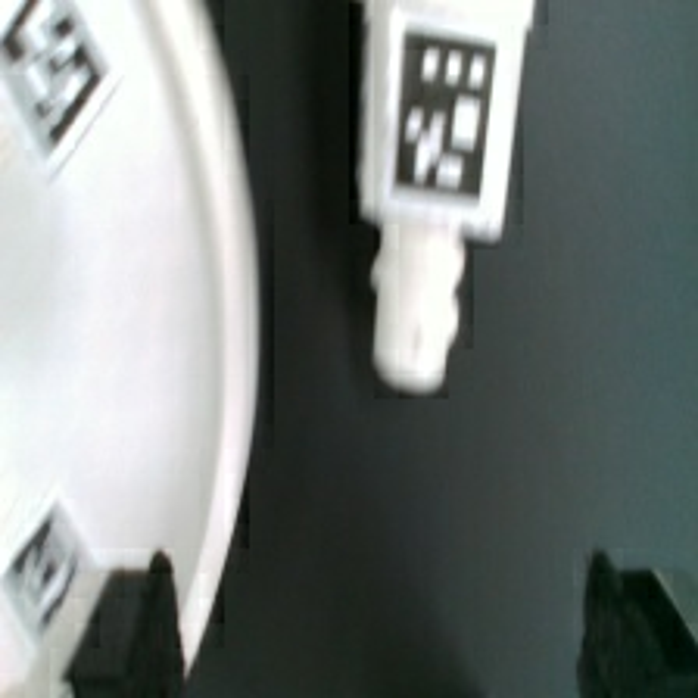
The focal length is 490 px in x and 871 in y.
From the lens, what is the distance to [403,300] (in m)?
0.123

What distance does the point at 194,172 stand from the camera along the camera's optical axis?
0.438ft

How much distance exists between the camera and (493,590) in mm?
157

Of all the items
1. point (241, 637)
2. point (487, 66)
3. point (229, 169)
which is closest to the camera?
point (487, 66)

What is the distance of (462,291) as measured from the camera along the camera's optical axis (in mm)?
145

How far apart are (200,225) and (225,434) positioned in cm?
3.3

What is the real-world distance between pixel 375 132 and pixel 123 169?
7.1cm

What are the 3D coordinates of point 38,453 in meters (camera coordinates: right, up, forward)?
(-0.090, -0.018, 0.141)

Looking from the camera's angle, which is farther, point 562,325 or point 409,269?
point 562,325

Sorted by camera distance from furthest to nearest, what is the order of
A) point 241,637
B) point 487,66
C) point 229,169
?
point 241,637, point 229,169, point 487,66

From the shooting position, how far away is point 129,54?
0.430 feet

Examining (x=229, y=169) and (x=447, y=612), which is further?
(x=447, y=612)

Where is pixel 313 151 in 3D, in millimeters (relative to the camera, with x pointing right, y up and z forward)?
(-11, 30, 138)

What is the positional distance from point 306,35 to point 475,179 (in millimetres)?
55

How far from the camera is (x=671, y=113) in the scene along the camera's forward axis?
0.142 meters

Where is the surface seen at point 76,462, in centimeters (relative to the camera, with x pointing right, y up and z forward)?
(-8.0, -1.9, 14.2)

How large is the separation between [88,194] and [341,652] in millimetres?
106

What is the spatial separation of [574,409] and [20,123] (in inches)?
6.45

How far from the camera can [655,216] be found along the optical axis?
14.5 centimetres

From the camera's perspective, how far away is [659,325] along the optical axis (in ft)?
0.489

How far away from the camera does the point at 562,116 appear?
140mm

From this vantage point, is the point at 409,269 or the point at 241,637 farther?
the point at 241,637
